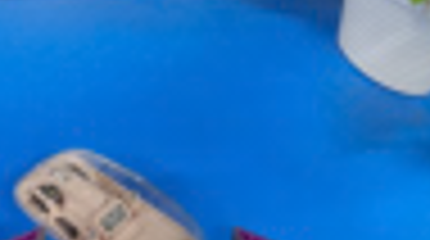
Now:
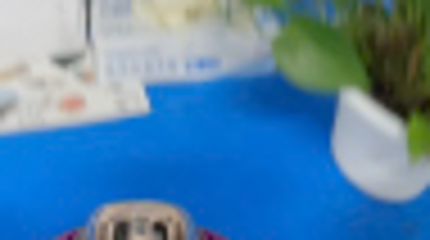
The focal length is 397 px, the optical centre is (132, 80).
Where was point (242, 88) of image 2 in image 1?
out of view
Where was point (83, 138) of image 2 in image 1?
[100, 4]
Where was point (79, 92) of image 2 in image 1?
out of view
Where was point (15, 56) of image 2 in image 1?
out of view
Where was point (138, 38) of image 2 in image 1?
out of view
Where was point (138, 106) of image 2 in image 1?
out of view
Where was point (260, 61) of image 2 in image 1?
out of view
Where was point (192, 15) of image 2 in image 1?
out of view
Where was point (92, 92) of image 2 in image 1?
out of view
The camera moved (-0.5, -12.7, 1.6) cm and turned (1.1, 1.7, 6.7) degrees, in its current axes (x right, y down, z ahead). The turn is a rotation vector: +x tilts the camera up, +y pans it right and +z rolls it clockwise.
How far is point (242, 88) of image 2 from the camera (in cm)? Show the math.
Same point in image 1: out of view, so can't triangulate
Depth: about 45.7 cm
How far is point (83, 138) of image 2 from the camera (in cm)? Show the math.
Same point in image 1: (100, 4)
Lens distortion: small
Corrected for the turn = (100, 4) rotated by (-1.1, -1.7, -6.7) degrees = (80, 17)
Disparity in y = 17 - 138 = -121 px
Pixels from centre = 17 - 80 = -63 px
Depth = (focal length * move down - pixels from centre * move ahead) / disparity = (397 * (-12.7) - (-63) * 1.6) / (-121) = (-5041.9 - (-100.8)) / (-121) = -4941.1 / (-121) = 40.8 cm
